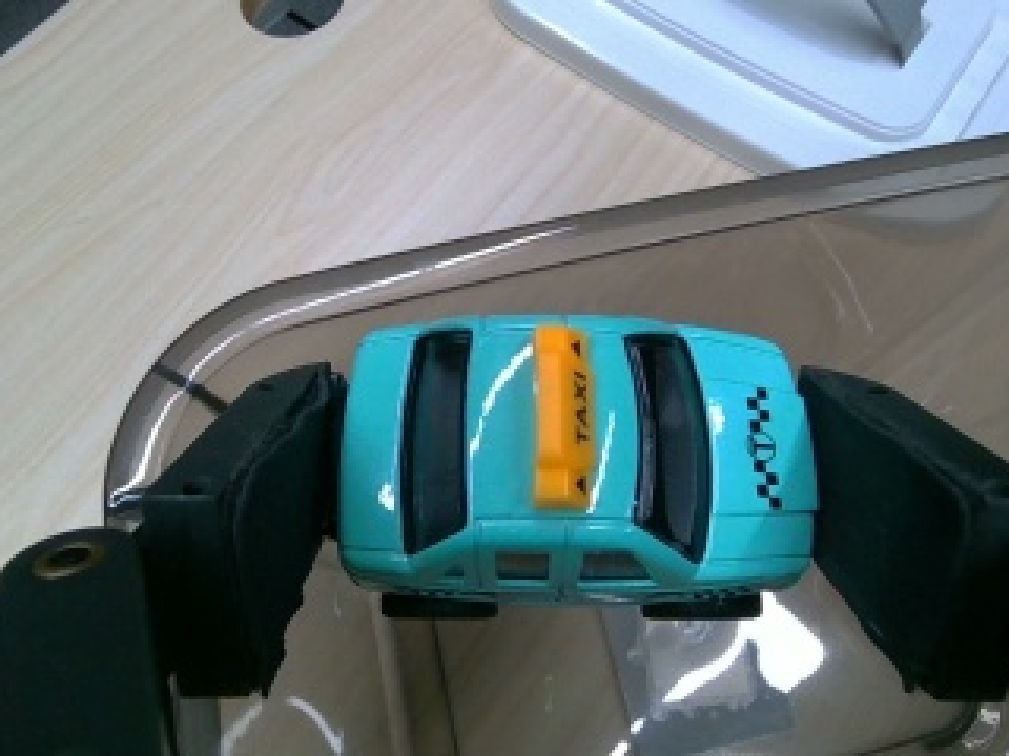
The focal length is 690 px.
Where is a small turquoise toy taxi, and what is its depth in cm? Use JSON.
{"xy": [575, 452], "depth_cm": 8.1}
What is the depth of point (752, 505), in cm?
8.5
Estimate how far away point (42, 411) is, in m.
0.25
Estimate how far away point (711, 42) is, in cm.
29.6
